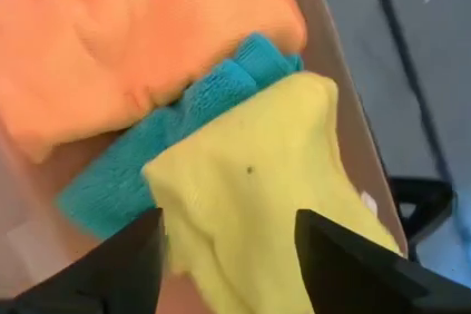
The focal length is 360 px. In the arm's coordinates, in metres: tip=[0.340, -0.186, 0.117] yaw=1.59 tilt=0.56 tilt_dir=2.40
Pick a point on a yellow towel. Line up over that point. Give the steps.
Yellow towel: pixel (253, 169)
Where the gripper would land: (187, 217)
Gap right in the image ≈ 0.025 m
Gap up in the image ≈ 0.020 m
Image right, in the arm's axes = (cos(yaw), sin(yaw)) = (cos(1.59), sin(1.59)) = (-0.019, 1.000)
Image up, in the arm's axes = (-sin(yaw), cos(yaw)) = (-1.000, -0.019)
Move = gap right × image right + gap up × image up = 0.025 × (-0.019, 1.000) + 0.020 × (-1.000, -0.019) = (-0.020, 0.025) m
Goal = tip + move = (0.340, -0.186) + (-0.020, 0.025) = (0.320, -0.161) m
Length of the move = √((-0.020)² + 0.025²) = 0.032 m
Lined up before the move (within 0.02 m)? 0.032 ≥ 0.02, so no
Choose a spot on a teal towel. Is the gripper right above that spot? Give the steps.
Teal towel: pixel (105, 197)
Where the gripper would land: (187, 217)
Gap right in the image ≈ -0.026 m
Gap up in the image ≈ 0.006 m
Image right, in the arm's axes = (cos(yaw), sin(yaw)) = (cos(1.59), sin(1.59)) = (-0.019, 1.000)
Image up, in the arm's axes = (-sin(yaw), cos(yaw)) = (-1.000, -0.019)
Move = gap right × image right + gap up × image up = -0.026 × (-0.019, 1.000) + 0.006 × (-1.000, -0.019) = (-0.006, -0.026) m
Goal = tip + move = (0.340, -0.186) + (-0.006, -0.026) = (0.334, -0.212) m
Length of the move = √((-0.006)² + (-0.026)²) = 0.027 m
Lined up (within 0.02 m)? 0.027 ≥ 0.02, so no
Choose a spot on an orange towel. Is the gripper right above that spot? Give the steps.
Orange towel: pixel (89, 49)
Where the gripper would land: (187, 217)
Gap right in the image ≈ -0.035 m
Gap up in the image ≈ 0.079 m
Image right, in the arm's axes = (cos(yaw), sin(yaw)) = (cos(1.59), sin(1.59)) = (-0.019, 1.000)
Image up, in the arm's axes = (-sin(yaw), cos(yaw)) = (-1.000, -0.019)
Move = gap right × image right + gap up × image up = -0.035 × (-0.019, 1.000) + 0.079 × (-1.000, -0.019) = (-0.078, -0.037) m
Goal = tip + move = (0.340, -0.186) + (-0.078, -0.037) = (0.262, -0.223) m
Length of the move = √((-0.078)² + (-0.037)²) = 0.086 m
Lined up (within 0.02 m)? 0.086 ≥ 0.02, so no
